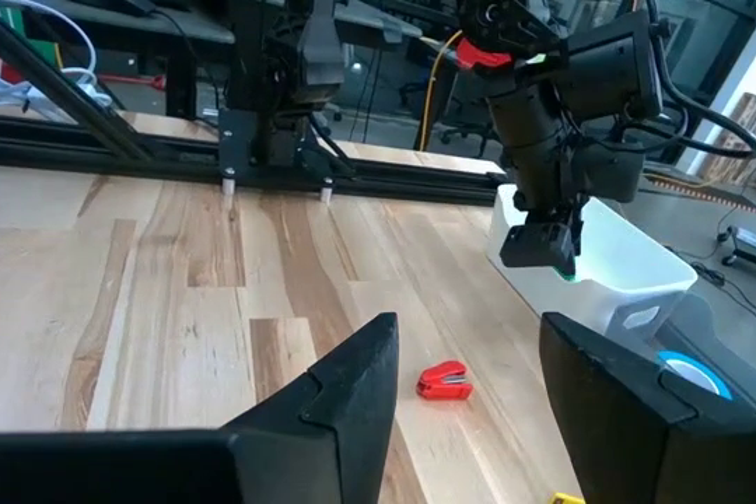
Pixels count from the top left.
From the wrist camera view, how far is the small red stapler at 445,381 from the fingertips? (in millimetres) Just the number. 235
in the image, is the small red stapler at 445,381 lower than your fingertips yes
